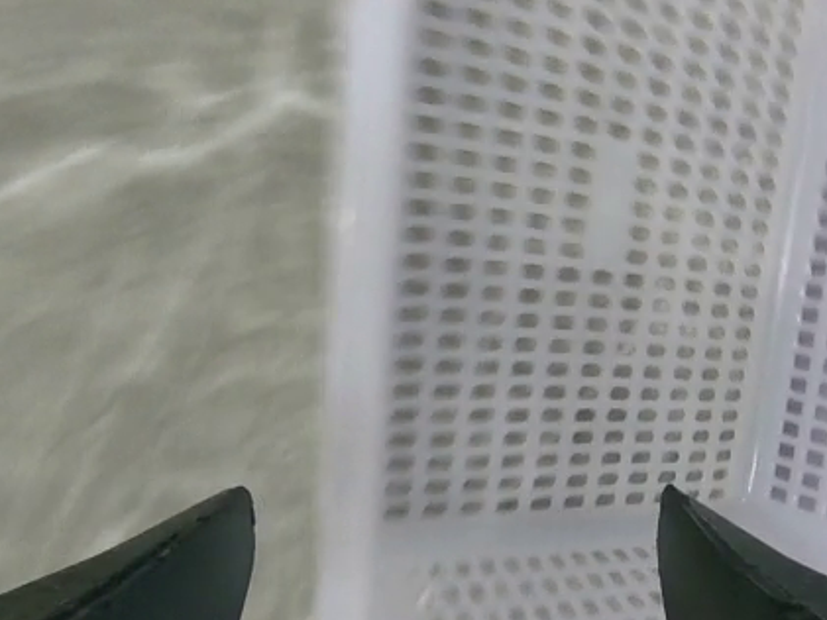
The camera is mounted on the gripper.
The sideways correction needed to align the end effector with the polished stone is 11.3 centimetres left.
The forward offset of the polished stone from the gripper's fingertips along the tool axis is 12.6 centimetres.
